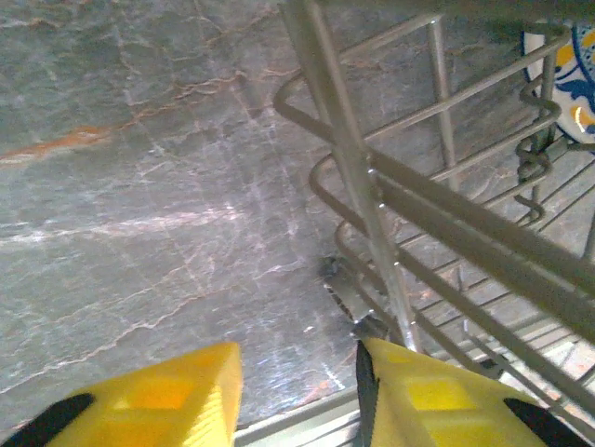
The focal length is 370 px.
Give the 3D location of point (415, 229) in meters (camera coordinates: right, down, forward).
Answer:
(0.073, 0.003, 0.219)

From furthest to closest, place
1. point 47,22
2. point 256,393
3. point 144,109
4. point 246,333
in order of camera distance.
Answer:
point 256,393
point 246,333
point 144,109
point 47,22

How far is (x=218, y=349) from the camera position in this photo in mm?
85

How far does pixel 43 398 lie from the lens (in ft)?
0.502

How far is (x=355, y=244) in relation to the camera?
0.654 ft

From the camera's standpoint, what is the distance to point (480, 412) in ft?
0.197

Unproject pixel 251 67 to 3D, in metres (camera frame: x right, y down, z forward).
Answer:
(-0.015, -0.056, 0.129)

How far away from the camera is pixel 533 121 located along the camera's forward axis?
22.4 cm

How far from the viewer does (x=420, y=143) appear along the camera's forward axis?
18.7 cm

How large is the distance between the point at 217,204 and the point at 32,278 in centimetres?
7.0

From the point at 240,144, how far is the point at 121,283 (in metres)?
0.073

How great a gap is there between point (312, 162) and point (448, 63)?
81 millimetres

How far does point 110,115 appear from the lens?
4.55 inches

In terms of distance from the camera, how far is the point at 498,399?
6.3 cm

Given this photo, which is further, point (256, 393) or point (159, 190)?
point (256, 393)

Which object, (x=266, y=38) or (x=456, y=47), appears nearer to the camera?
(x=266, y=38)

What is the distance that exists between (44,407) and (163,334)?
0.056 metres
